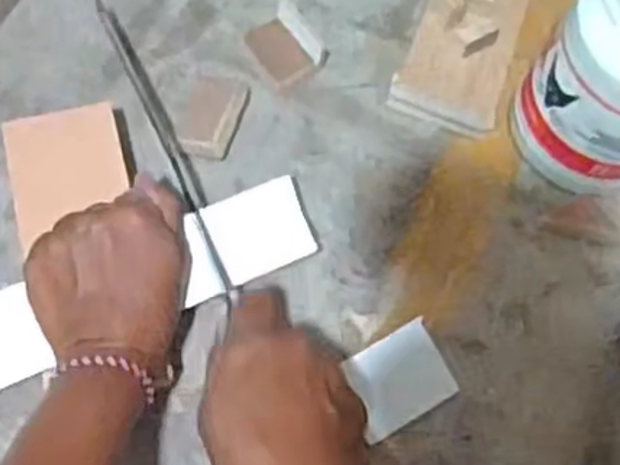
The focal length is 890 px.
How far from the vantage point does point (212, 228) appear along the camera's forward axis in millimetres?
492

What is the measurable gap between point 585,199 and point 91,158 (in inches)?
12.26

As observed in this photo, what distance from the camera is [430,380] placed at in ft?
1.722

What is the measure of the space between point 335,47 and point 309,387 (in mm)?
278

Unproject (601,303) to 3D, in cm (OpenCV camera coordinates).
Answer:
(17.4, 4.1, 55.8)

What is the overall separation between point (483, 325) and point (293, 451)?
19.7cm

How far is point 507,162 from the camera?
0.590 meters

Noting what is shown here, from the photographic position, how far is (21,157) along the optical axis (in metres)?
0.500

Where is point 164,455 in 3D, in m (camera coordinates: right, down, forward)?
(-0.079, 0.118, 0.491)

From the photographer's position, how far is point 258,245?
0.502 metres

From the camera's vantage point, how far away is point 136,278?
17.43 inches

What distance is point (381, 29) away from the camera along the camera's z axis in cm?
61.4

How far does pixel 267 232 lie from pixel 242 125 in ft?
0.326

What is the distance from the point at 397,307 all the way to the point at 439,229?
6.1cm

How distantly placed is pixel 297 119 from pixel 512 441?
0.228 meters

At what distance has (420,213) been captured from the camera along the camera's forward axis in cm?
57.1

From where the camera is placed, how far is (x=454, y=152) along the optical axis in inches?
23.16

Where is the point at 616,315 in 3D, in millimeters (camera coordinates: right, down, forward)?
(181, 47, 555)
